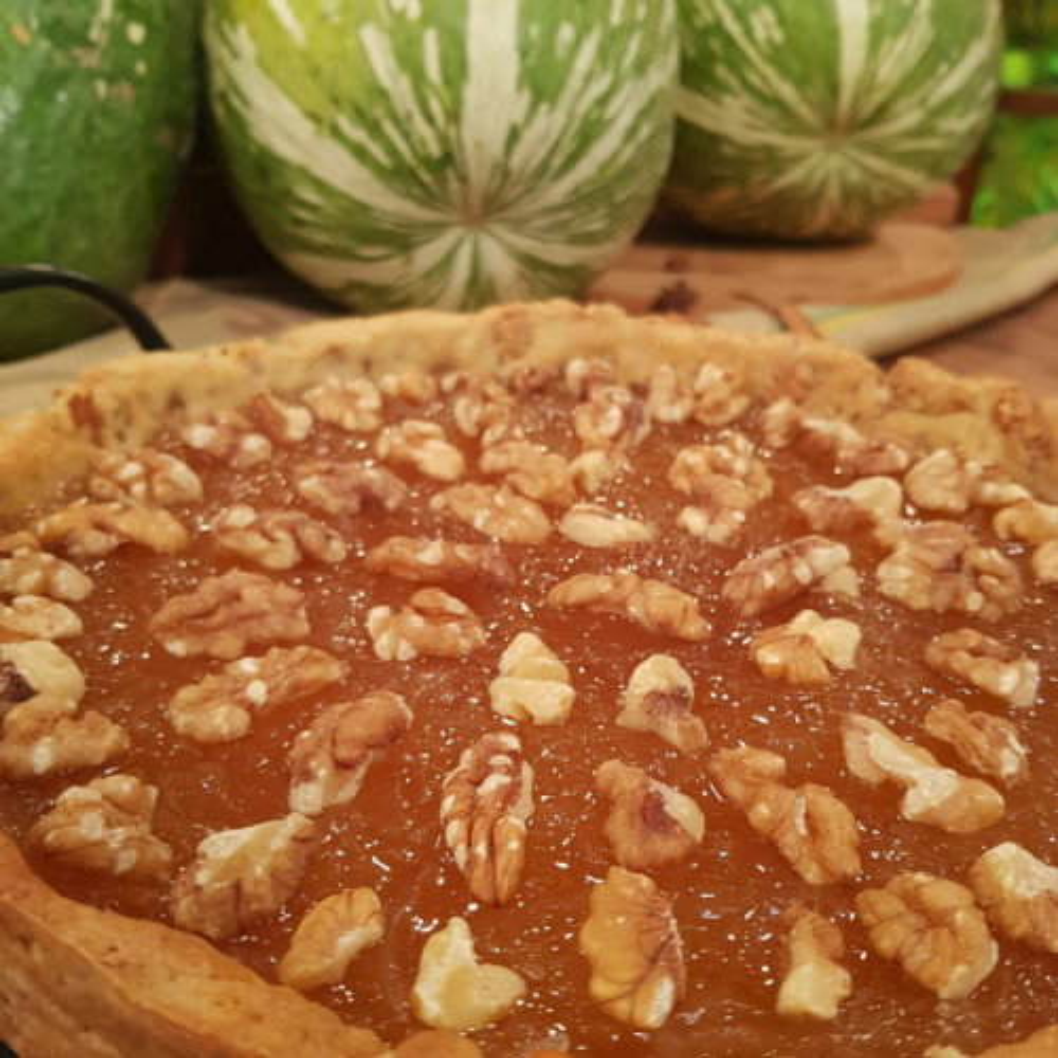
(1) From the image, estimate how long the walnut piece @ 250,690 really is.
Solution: around 2.9 cm
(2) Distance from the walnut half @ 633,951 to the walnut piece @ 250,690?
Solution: approx 8.0 cm
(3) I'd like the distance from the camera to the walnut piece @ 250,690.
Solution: The depth is 30.1 cm.
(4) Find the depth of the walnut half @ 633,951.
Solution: Approximately 26.0 cm.
